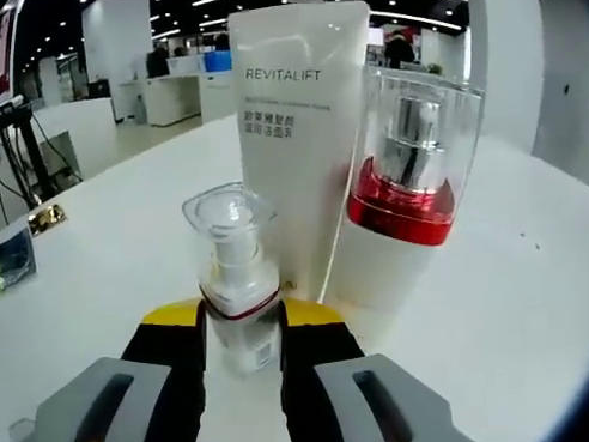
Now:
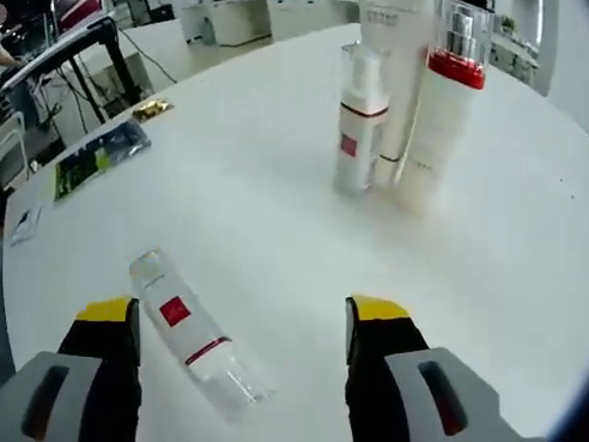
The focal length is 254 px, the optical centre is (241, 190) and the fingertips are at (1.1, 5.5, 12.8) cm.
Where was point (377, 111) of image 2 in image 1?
[250, 309]
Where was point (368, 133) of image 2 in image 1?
[239, 332]
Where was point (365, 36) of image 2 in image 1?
[245, 157]
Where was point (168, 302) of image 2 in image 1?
out of view
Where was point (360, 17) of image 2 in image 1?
[240, 122]
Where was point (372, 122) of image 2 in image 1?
[243, 322]
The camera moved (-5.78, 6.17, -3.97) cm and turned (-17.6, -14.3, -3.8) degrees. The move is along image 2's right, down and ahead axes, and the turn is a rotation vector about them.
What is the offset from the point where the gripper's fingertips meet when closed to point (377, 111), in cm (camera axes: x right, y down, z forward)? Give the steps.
Same point in image 1: (250, 309)
Lens distortion: too large to triangulate
Estimated depth: about 14.2 cm
Right of the camera: about 8.8 cm
Down from the camera: about -5.1 cm
From the fingertips = (right, down, depth) - fingertips = (8.8, -5.1, 14.2) - (1.1, 5.5, 12.8) = (7.7, -10.6, 1.4) cm
Between the fingers? no
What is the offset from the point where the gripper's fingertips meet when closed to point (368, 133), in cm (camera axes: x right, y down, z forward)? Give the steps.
Same point in image 1: (239, 332)
Lens distortion: too large to triangulate
Estimated depth: about 15.2 cm
Right of the camera: about 8.5 cm
Down from the camera: about -3.8 cm
From the fingertips = (right, down, depth) - fingertips = (8.5, -3.8, 15.2) - (1.1, 5.5, 12.8) = (7.4, -9.3, 2.4) cm
Between the fingers? no
